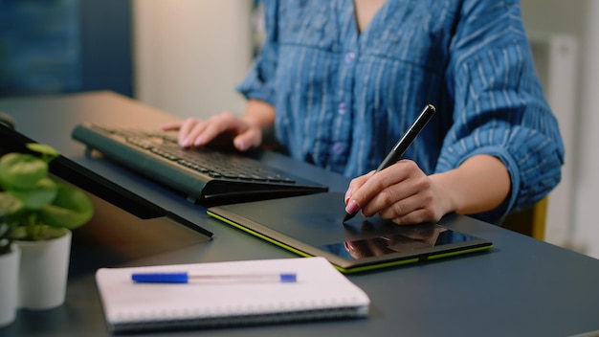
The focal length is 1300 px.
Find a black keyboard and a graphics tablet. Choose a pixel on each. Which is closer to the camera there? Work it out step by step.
Black keyboard: pixel (192, 166), depth ≈ 152.1 cm
Graphics tablet: pixel (347, 236), depth ≈ 127.7 cm
Compare the depths: 127.7 < 152.1
Answer: graphics tablet
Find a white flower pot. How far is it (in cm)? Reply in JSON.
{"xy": [44, 272], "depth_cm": 106.9}
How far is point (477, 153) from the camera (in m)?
1.603
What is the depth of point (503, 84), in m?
1.656
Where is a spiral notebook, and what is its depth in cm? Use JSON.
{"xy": [228, 297], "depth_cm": 108.7}
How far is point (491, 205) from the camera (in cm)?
158.0
